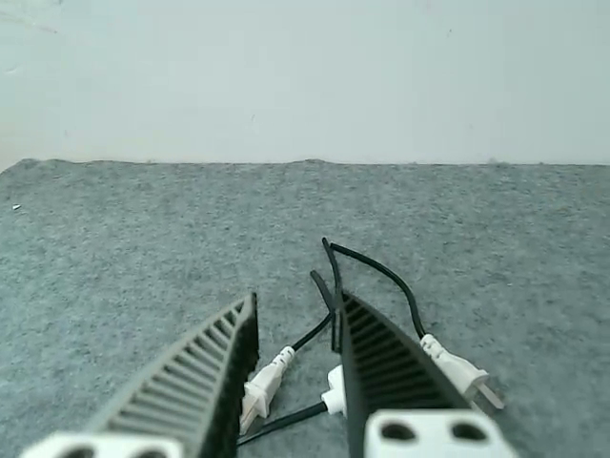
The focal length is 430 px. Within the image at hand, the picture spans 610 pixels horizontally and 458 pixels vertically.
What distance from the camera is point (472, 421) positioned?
0.077 metres

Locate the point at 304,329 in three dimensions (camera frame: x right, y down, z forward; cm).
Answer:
(0.0, 6.4, 27.8)

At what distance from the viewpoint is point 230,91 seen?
17.46 inches

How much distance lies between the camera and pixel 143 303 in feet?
1.018

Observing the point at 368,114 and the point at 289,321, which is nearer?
the point at 289,321

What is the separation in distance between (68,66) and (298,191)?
27.8cm

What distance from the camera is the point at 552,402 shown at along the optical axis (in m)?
0.224

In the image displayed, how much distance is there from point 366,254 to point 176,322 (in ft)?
0.487

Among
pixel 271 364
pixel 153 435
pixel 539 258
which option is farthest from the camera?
pixel 539 258

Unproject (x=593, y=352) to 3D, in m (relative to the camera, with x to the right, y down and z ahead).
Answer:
(0.164, 0.069, 0.246)

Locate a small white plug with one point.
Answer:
[259,389]

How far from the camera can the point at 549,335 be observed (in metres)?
0.258

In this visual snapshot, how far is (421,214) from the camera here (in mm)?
376

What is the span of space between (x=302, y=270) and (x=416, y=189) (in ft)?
0.501

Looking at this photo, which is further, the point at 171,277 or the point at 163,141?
the point at 163,141

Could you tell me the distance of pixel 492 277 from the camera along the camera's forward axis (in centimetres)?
30.2

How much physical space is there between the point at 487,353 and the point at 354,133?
0.885ft

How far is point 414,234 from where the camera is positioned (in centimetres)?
35.2
